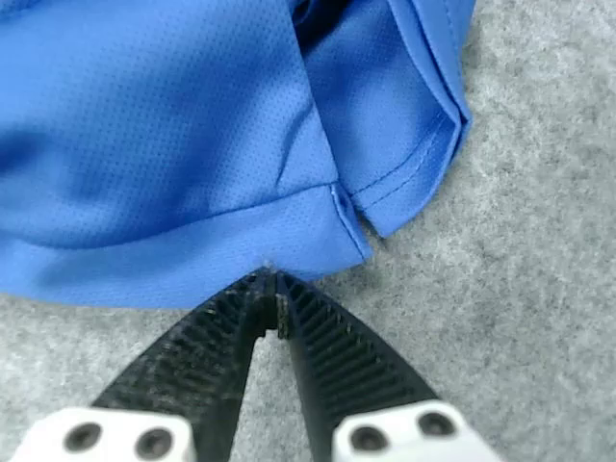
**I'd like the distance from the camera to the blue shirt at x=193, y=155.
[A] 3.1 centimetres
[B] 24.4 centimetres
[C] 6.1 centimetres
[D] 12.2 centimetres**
D

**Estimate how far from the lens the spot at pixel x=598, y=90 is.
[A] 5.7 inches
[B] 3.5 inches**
A

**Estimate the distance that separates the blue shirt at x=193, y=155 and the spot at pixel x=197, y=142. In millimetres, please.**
4 millimetres

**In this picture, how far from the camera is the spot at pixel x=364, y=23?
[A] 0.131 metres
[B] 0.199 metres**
A

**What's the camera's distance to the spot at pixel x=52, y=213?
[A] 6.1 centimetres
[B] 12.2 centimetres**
B

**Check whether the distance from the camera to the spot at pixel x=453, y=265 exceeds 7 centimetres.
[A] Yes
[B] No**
A

